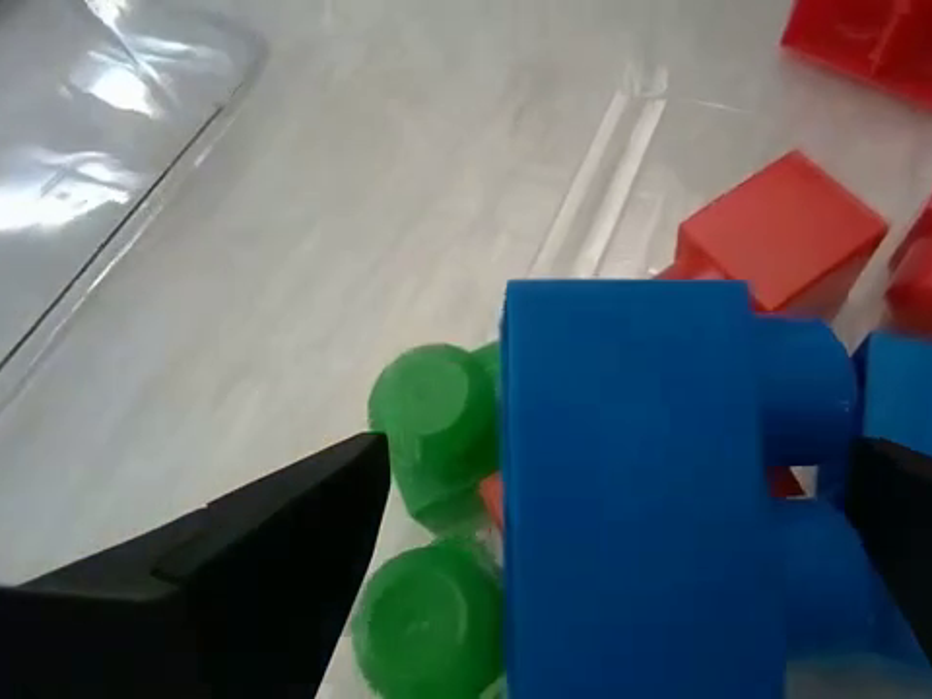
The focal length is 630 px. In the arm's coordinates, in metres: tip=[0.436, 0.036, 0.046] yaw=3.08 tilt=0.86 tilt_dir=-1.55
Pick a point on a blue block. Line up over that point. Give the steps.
Blue block: pixel (665, 466)
Going straight down, the gripper lands at: (601, 465)
Error right in the picture ≈ 0.009 m
Error up in the picture ≈ -0.007 m
Picture right, in the arm's axes = (cos(yaw), sin(yaw)) = (cos(3.08), sin(3.08)) = (-0.998, 0.062)
Picture up, in the arm's axes = (-sin(yaw), cos(yaw)) = (-0.062, -0.998)
Move = error right × picture right + error up × picture up = 0.009 × (-0.998, 0.062) + (-0.007) × (-0.062, -0.998) = (-0.009, 0.008) m
Goal = tip + move = (0.436, 0.036) + (-0.009, 0.008) = (0.427, 0.044) m
Distance to move = √((-0.009)² + 0.008²) = 0.012 m
Lined up before the move (within 0.02 m)? 0.012 < 0.02, so yes
